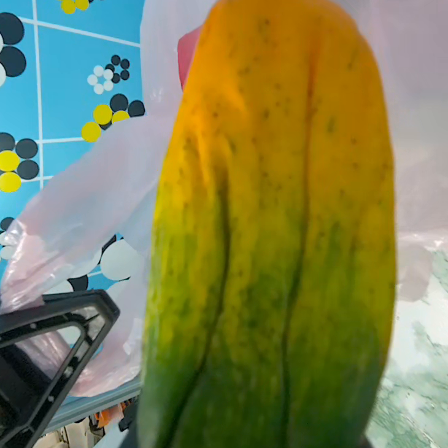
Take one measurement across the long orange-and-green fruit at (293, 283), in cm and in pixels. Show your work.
Real size ≈ 4.0 cm
Edge pixels: (150, 272), (394, 292)
Apparent size = √((394 - 150)² + (292 - 272)²) = 245 px
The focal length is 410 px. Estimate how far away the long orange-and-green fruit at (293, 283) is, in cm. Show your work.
Distance from the camera = focal length × real size / apparent size = 410 × 4.0 / 245 = 6.7 cm
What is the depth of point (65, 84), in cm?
55.9
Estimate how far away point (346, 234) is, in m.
0.07
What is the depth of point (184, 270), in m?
0.06
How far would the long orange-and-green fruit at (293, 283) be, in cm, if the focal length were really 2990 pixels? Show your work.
Distance from the camera = focal length × real size / apparent size = 2990 × 4.0 / 245 = 48.8 cm
